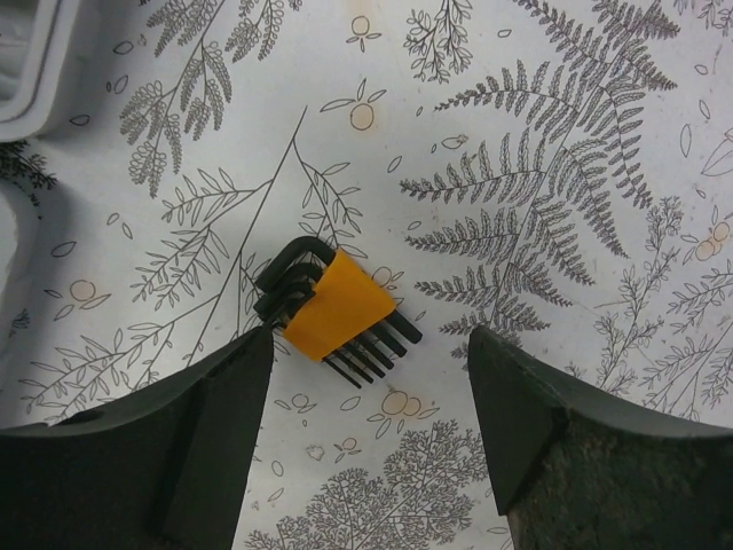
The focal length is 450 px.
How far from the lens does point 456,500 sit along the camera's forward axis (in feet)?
0.650

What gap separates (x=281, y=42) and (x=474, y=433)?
16.6 cm

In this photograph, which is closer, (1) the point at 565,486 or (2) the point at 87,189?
(1) the point at 565,486

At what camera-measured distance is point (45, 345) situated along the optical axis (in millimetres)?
146

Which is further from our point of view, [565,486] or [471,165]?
[471,165]

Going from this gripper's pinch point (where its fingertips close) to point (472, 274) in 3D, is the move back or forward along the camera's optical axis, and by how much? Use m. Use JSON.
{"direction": "forward", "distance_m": 0.023}

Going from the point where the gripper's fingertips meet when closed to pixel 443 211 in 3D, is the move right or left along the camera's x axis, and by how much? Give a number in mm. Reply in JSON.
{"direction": "right", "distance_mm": 27}

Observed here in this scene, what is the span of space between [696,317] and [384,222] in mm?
154

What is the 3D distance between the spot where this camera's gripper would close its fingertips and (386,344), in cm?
2.0

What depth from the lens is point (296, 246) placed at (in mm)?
151

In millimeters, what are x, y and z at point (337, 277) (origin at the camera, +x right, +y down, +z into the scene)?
(-11, -1, 154)

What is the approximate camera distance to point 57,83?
4.29 inches

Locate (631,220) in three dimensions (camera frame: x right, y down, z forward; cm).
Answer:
(10.6, -2.4, 18.1)

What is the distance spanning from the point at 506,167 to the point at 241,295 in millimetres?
106

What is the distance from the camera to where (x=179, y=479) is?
7.9 centimetres

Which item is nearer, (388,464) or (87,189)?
(87,189)

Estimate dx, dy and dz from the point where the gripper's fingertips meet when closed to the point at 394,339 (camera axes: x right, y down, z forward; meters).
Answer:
(0.010, 0.004, 0.019)

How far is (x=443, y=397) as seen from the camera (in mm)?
183

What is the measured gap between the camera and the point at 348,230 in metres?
0.158

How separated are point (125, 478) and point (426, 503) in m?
0.161

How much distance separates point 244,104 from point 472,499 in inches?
7.30

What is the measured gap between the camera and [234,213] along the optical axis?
0.486 ft

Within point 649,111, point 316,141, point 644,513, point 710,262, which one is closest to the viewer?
point 644,513

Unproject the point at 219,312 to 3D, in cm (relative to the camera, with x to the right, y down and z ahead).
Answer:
(-5.2, 1.1, 15.5)

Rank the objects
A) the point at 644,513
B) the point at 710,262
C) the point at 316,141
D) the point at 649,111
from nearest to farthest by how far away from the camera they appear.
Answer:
the point at 644,513, the point at 316,141, the point at 649,111, the point at 710,262

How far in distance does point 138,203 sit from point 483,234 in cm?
12.0

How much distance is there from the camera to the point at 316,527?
18.6cm
